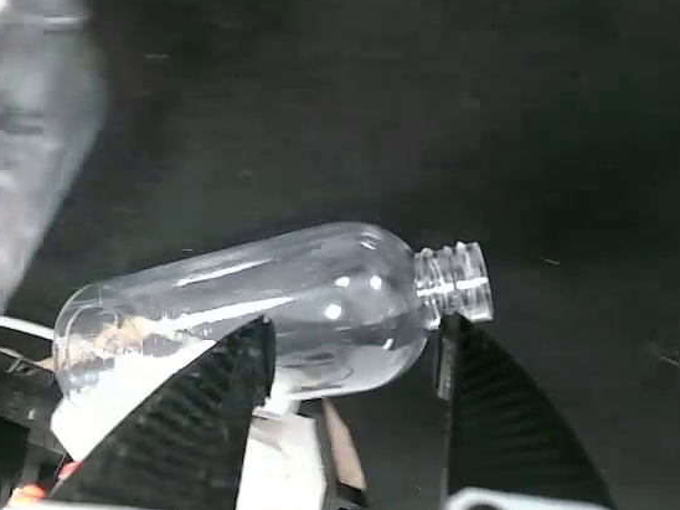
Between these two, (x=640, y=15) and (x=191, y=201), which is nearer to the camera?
(x=640, y=15)

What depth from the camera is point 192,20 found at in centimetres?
11.1

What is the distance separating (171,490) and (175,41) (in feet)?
0.279

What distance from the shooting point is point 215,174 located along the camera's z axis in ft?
0.437

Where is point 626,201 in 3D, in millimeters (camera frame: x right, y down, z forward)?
(60, -11, 123)

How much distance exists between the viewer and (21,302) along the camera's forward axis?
17.9 cm

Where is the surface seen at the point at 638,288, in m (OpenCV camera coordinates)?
(0.071, 0.008, 0.137)

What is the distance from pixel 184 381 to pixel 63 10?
78mm

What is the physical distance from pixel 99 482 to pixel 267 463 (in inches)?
4.58

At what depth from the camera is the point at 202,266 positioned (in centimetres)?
15.1

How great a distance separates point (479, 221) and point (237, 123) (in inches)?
2.33

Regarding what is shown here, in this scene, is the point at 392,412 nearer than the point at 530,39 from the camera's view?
No

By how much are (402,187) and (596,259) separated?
0.158 feet

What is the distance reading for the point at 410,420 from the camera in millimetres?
190

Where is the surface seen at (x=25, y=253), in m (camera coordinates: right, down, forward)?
(-0.093, 0.000, 0.163)

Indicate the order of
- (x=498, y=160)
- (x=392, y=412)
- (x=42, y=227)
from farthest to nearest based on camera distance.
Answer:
1. (x=392, y=412)
2. (x=42, y=227)
3. (x=498, y=160)

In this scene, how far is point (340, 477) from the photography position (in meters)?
0.222

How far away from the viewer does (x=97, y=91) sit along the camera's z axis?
123 mm

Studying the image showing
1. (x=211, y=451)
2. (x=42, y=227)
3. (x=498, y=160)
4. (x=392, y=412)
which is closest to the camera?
(x=211, y=451)

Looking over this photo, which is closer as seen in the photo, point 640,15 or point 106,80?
point 640,15

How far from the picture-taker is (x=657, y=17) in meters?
0.099

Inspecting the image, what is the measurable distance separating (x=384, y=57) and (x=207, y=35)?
0.035 meters

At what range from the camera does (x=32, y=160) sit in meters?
0.139
